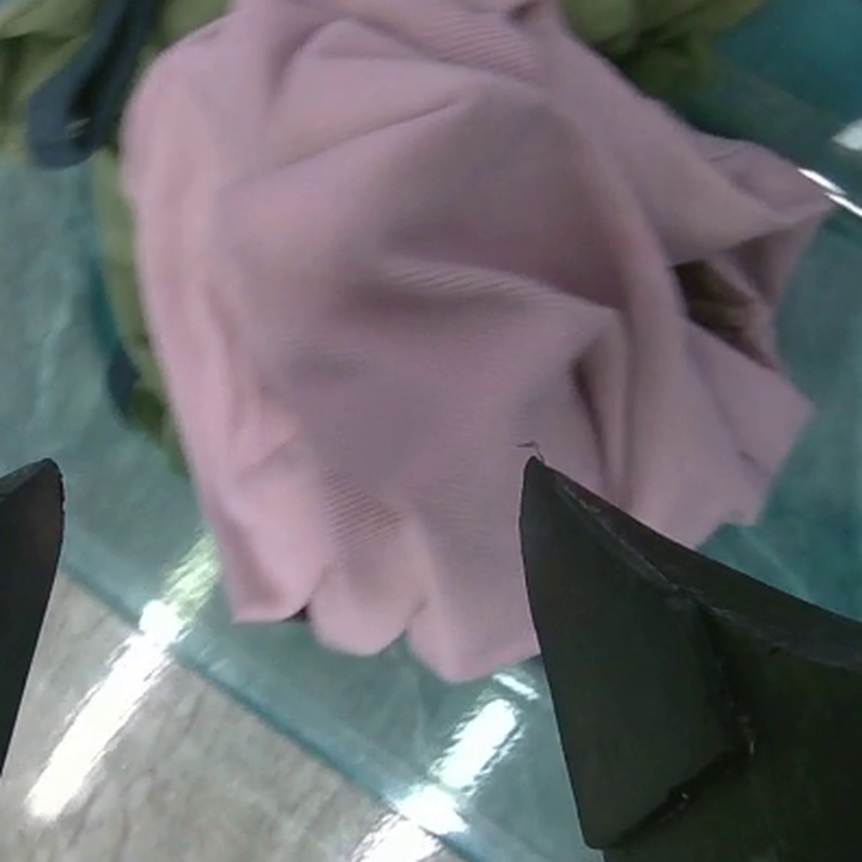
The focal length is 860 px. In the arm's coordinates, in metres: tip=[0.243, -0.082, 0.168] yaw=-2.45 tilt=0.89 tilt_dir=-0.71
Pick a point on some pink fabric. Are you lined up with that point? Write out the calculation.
Pink fabric: at (433, 250)
Going straight down, the gripper lands at: (339, 463)
Error right in the picture ≈ 0.022 m
Error up in the picture ≈ 0.045 m
Picture right, in the arm's axes = (cos(yaw), sin(yaw)) = (cos(-2.45), sin(-2.45)) = (-0.770, -0.638)
Picture up, in the arm's axes = (-sin(yaw), cos(yaw)) = (0.638, -0.770)
Move = error right · picture right + error up · picture up = 0.022 · (-0.770, -0.638) + 0.045 · (0.638, -0.770) = (0.012, -0.049) m
Target = tip + move = (0.243, -0.082) + (0.012, -0.049) = (0.255, -0.131) m
Distance to move = √(0.012² + (-0.049)²) = 0.050 m
Lined up (within 0.02 m)? 0.050 ≥ 0.02, so no
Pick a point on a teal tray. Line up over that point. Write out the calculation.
Teal tray: at (860, 72)
Going straight down, the gripper lands at: (339, 463)
Error right in the picture ≈ 0.136 m
Error up in the picture ≈ 0.107 m
Picture right, in the arm's axes = (cos(yaw), sin(yaw)) = (cos(-2.45), sin(-2.45)) = (-0.770, -0.638)
Picture up, in the arm's axes = (-sin(yaw), cos(yaw)) = (0.638, -0.770)
Move = error right · picture right + error up · picture up = 0.136 · (-0.770, -0.638) + 0.107 · (0.638, -0.770) = (-0.036, -0.169) m
Target = tip + move = (0.243, -0.082) + (-0.036, -0.169) = (0.207, -0.251) m
Distance to move = √((-0.036)² + (-0.169)²) = 0.173 m
Lined up to begin with (within 0.02 m)? 0.173 ≥ 0.02, so no
